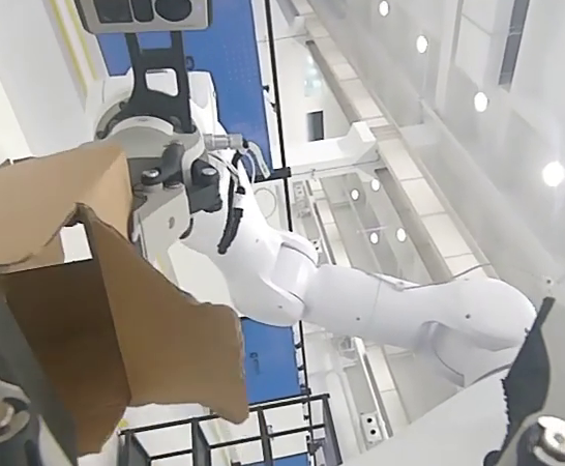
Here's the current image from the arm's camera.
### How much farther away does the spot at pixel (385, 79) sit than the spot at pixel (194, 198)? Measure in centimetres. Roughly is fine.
699cm

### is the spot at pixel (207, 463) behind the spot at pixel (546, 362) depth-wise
Yes

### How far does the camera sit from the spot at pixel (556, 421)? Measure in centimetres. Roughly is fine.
8cm

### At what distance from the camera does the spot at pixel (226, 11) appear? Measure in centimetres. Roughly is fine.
292cm

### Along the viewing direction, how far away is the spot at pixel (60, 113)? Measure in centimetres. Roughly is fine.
266cm

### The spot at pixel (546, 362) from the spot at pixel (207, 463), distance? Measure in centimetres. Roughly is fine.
259cm

